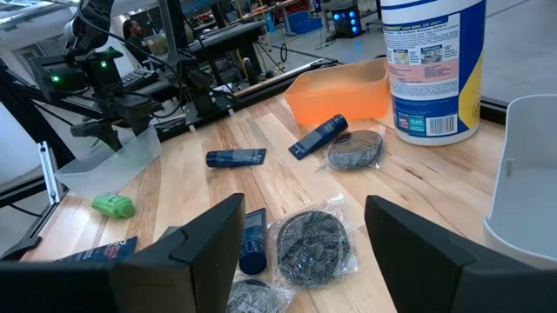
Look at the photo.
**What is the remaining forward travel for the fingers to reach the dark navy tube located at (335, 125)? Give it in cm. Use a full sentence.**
Counting only the direction the gripper points, the dark navy tube located at (335, 125) is ahead of the jaw tips by 35.8 centimetres.

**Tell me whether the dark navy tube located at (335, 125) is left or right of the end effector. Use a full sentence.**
With respect to the fingers, the dark navy tube located at (335, 125) is located on the right.

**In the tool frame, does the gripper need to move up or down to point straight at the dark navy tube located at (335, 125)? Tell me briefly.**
You'd move down.

